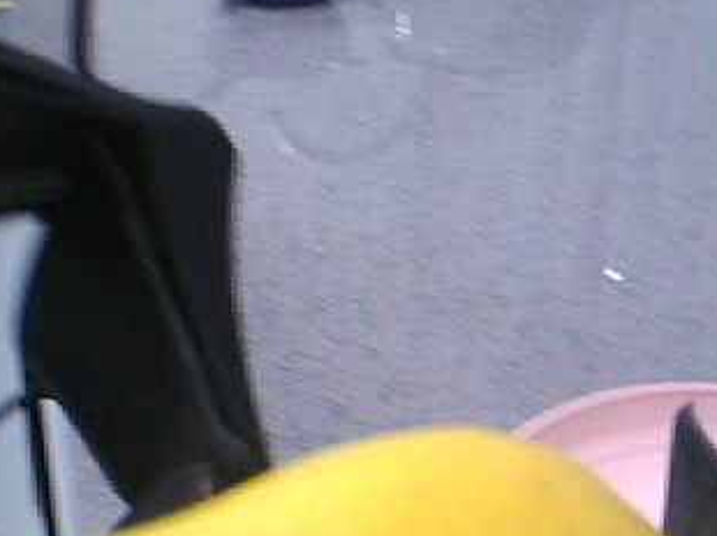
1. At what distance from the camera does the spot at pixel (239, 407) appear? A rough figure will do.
8 inches
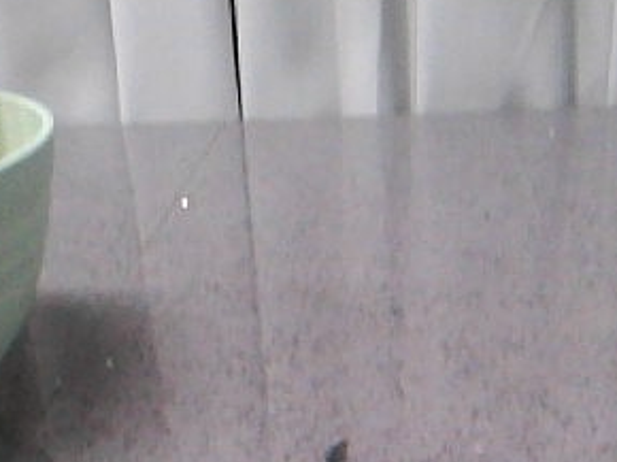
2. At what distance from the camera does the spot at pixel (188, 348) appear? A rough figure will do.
16 inches
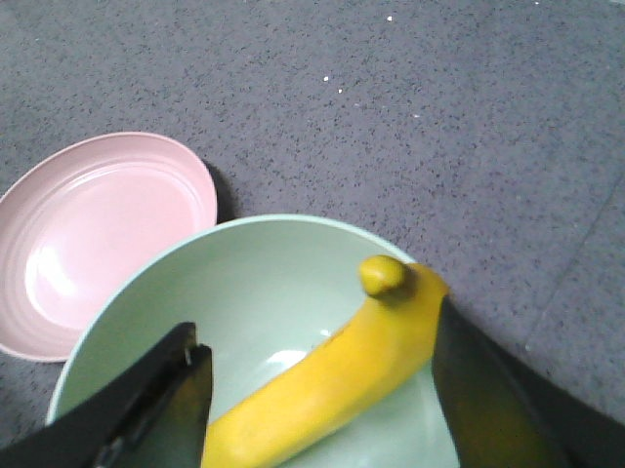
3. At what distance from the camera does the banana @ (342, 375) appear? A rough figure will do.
9 inches
